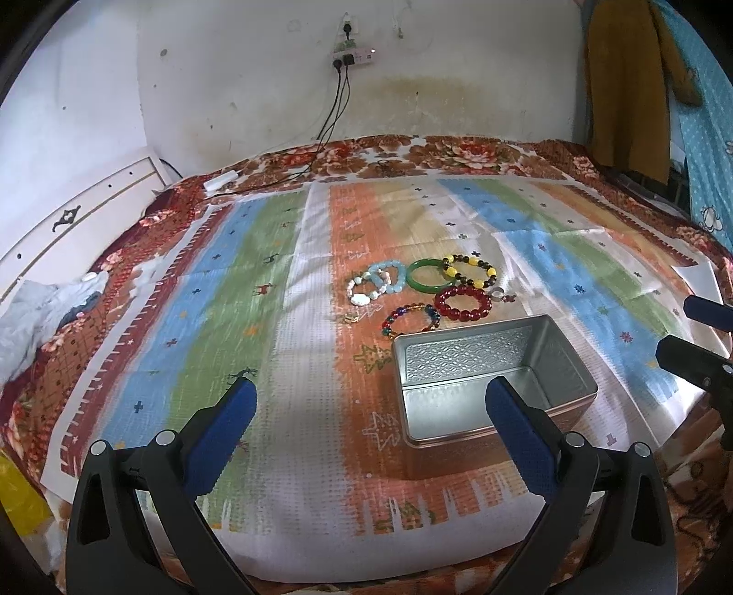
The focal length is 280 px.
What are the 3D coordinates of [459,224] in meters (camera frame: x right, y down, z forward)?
(0.170, -0.149, 0.510)

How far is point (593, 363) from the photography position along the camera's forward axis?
0.739 feet

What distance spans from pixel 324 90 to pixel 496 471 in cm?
120.4

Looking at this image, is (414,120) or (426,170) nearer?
(426,170)

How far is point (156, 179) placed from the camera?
0.886 metres

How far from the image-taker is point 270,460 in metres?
0.191

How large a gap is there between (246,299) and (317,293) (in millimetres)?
104

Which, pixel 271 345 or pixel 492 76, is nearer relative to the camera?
pixel 271 345

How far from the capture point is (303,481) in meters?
0.178

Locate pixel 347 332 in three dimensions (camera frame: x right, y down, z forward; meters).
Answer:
(-0.026, 0.034, 0.310)

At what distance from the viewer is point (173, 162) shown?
93.5 cm

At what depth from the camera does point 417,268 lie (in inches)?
15.94

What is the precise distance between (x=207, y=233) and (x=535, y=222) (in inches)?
29.80

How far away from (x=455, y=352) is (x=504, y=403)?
0.444ft

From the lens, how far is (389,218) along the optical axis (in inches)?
21.82

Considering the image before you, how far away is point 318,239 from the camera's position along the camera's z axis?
504mm

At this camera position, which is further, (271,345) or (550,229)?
(550,229)

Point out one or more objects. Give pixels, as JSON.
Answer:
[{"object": "small ring", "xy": [497, 293]}, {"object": "white bracelet", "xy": [367, 289]}, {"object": "red bead bracelet", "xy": [463, 303]}, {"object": "multicolour bead bracelet", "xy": [411, 319]}, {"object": "pale blue bracelet", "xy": [388, 276]}, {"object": "green bangle", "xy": [429, 275]}]
